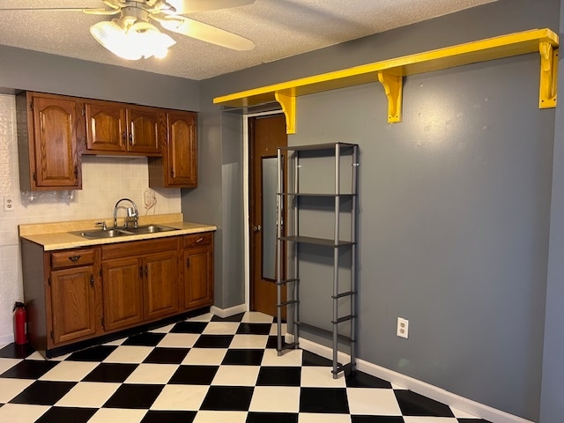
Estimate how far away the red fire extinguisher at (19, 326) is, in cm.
334.2
